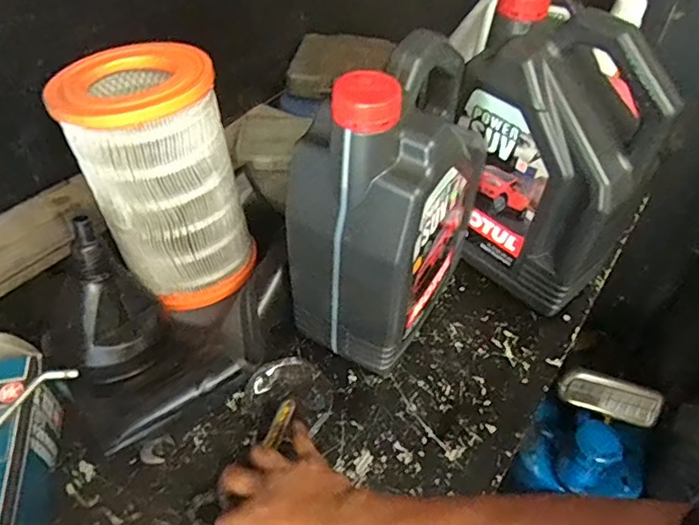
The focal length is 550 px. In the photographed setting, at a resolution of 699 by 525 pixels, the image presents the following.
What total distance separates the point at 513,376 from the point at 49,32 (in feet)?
2.242

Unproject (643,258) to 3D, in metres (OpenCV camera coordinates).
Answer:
(0.645, -0.010, 1.193)

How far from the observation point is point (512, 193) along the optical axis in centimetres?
64.0

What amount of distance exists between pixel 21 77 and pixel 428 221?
50.9 cm

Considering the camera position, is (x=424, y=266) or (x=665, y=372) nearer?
(x=424, y=266)

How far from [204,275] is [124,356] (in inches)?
5.17

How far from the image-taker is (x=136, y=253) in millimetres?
638

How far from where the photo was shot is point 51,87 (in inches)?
20.96

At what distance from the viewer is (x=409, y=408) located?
2.049 ft

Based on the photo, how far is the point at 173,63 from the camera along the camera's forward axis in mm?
569

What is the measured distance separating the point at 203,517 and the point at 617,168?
53.2 cm

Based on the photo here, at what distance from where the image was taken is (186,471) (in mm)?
570

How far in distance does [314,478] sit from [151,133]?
345 millimetres

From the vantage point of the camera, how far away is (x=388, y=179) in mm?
462

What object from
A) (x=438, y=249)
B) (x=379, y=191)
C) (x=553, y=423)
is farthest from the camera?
(x=553, y=423)

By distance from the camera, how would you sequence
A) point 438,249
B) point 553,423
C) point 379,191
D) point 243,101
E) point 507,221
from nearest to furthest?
point 379,191, point 438,249, point 507,221, point 243,101, point 553,423

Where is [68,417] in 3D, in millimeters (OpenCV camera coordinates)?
(-302, 167, 598)

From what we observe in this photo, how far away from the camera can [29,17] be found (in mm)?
627

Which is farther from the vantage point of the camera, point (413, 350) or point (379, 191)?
point (413, 350)

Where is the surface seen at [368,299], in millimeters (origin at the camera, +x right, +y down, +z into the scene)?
(19, 37, 548)

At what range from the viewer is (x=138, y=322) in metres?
0.583

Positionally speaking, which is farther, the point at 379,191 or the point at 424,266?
the point at 424,266

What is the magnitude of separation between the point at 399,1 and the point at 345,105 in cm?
65.1
